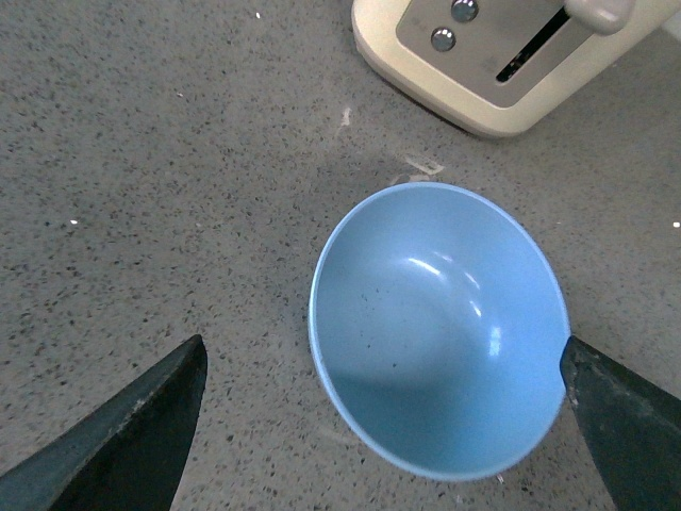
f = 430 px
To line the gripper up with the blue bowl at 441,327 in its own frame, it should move 2.0in to the right and 3.4in down.
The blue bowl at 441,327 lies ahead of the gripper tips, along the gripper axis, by 4.6in.
